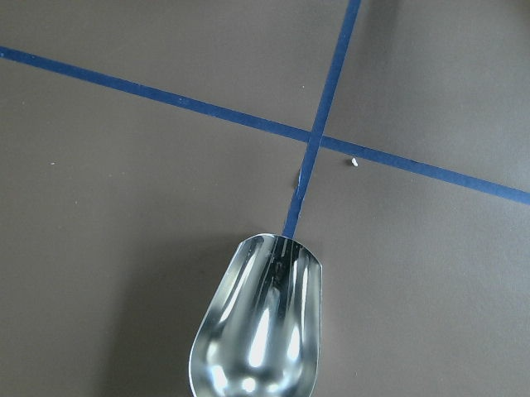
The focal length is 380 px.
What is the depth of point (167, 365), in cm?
32.8
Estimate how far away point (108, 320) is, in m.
0.330
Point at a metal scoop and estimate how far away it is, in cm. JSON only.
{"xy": [257, 345], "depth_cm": 30.1}
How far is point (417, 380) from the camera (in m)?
0.326
